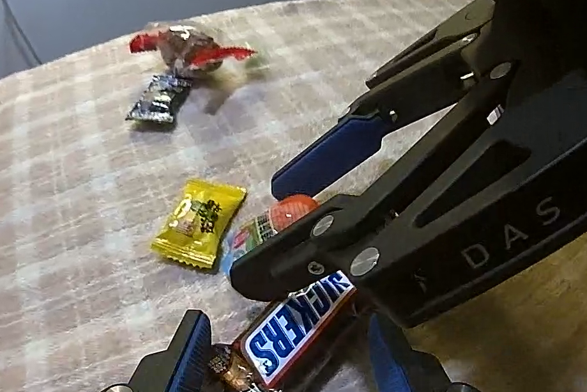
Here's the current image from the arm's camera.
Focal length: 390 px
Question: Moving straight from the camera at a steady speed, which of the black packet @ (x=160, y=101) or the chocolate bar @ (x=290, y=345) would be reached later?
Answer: the black packet

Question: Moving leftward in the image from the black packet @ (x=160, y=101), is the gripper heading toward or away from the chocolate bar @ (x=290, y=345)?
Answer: away from

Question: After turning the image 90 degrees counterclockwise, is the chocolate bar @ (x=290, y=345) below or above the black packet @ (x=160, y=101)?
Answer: above

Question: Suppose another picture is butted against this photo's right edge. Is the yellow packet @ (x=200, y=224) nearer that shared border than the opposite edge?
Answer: no

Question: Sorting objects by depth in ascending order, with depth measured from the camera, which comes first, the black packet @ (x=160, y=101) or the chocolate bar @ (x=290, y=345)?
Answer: the chocolate bar

